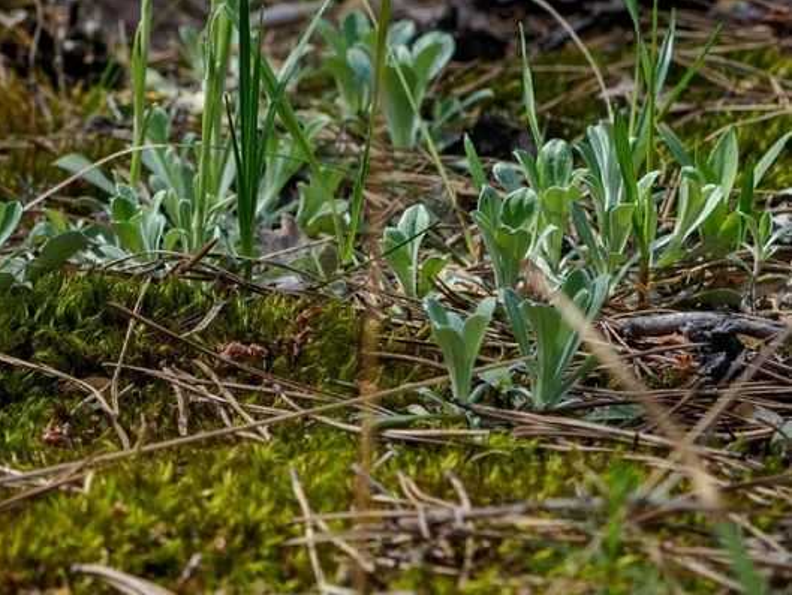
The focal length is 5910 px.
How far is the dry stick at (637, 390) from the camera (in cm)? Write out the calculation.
Edge pixels: (531, 263), (725, 510)
Real span ~ 6.2 cm
Span in the image = sqrt((725 - 531)**2 + (510 - 263)**2) = 314 px
Distance from the camera = focal length * real span / span in the image = 5910 * 6.2 / 314 = 116.7 cm
